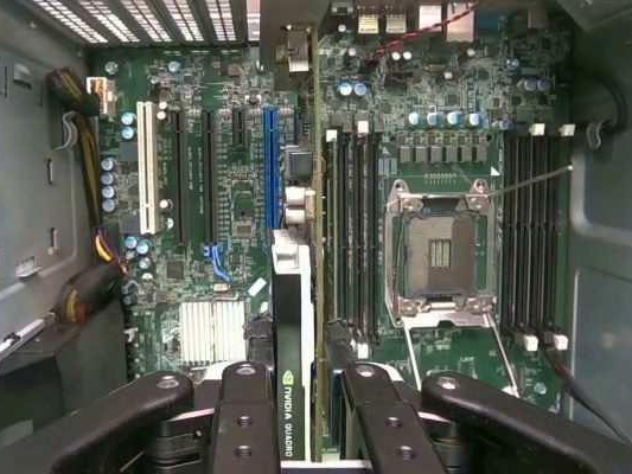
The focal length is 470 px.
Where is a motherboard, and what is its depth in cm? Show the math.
Position in the image: (440, 271)
Edge pixels: (102, 192), (565, 211)
Apparent span = sqrt((565 - 102)^2 + (211 - 192)^2) = 463 px
Real span: about 31.7 cm
Distance = focal length * real span / apparent span = 470 * 31.7 / 463 = 32.2 cm
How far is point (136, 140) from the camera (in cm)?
31.1
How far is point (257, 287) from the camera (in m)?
0.321
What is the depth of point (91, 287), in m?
0.255
